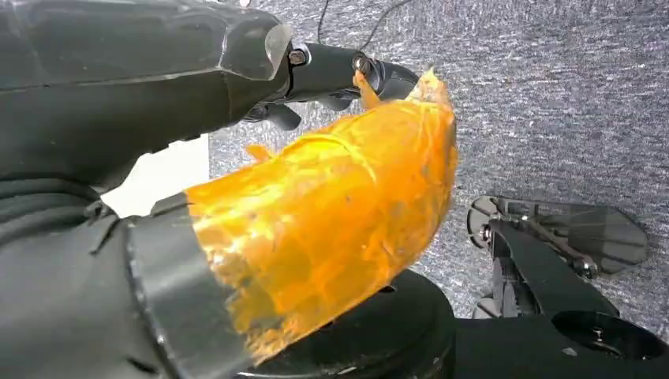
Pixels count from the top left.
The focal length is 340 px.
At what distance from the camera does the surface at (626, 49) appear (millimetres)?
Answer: About 406mm.
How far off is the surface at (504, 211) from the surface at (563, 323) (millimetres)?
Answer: About 348mm.
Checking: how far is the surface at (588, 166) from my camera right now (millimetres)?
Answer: About 441mm.
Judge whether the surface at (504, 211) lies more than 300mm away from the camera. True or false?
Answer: True.
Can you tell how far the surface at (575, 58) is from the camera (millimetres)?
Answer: About 440mm.
